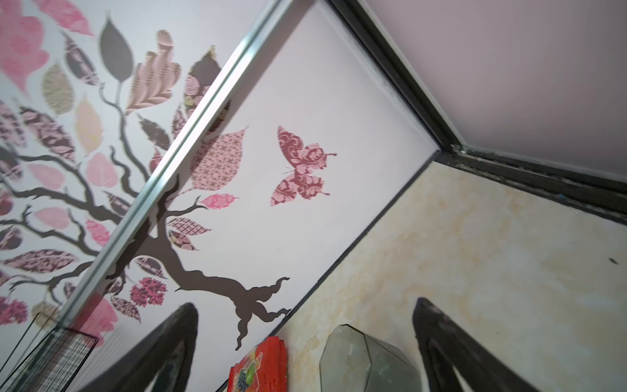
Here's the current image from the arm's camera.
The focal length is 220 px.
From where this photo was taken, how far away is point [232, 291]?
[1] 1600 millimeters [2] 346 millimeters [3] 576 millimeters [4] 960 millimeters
[3] 576 millimeters
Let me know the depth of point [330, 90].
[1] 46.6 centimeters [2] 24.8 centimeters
[1] 46.6 centimeters
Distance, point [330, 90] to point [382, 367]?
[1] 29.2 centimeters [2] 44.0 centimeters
[2] 44.0 centimeters
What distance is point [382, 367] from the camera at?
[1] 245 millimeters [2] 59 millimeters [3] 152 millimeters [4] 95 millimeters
[1] 245 millimeters
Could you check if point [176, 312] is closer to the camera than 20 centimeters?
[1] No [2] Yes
[2] Yes
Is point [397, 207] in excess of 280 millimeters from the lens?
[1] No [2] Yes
[2] Yes
